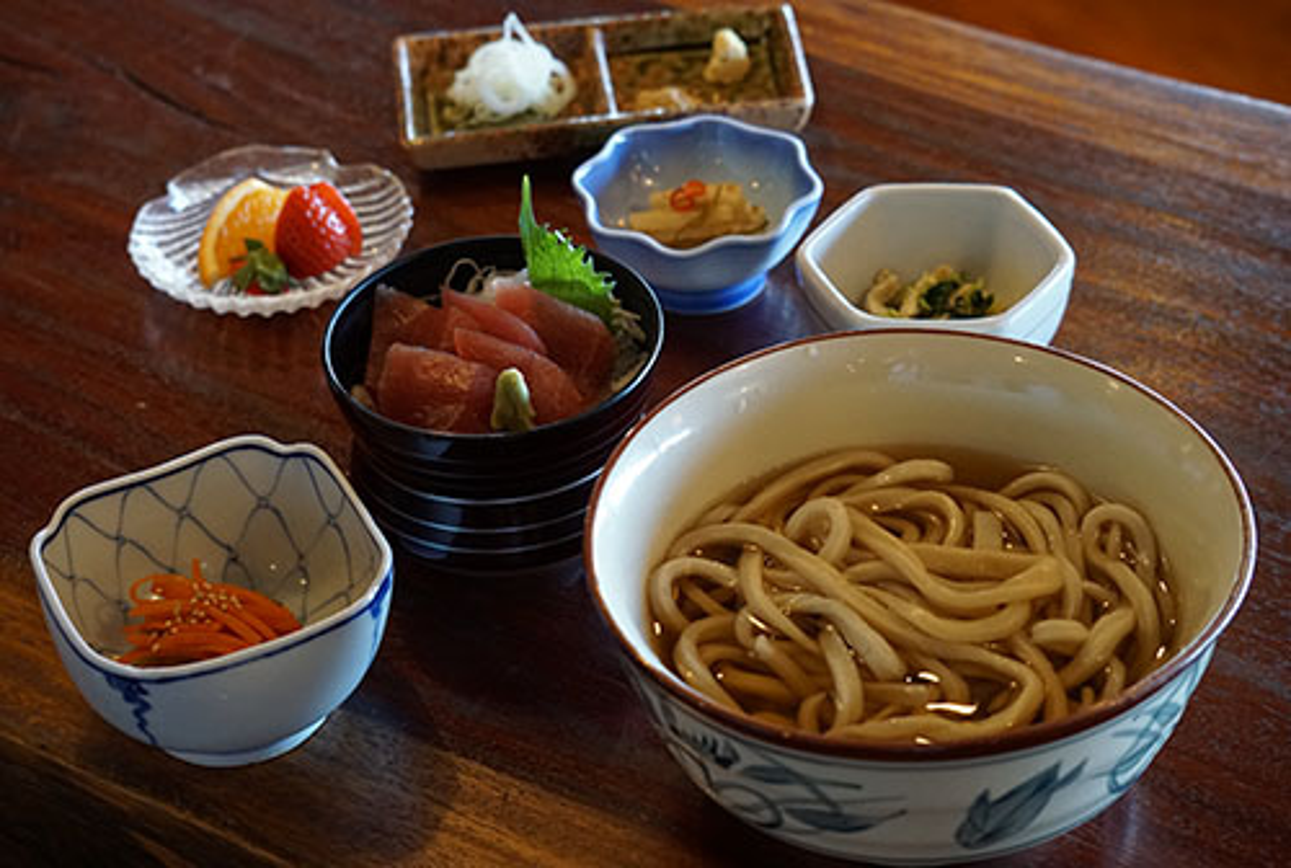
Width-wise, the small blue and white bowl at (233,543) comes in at 10.6 centimeters.
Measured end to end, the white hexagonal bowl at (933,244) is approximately 9.8 centimeters.
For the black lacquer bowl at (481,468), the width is 10.4 centimeters.
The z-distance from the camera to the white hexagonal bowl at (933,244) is 81.4 centimeters.
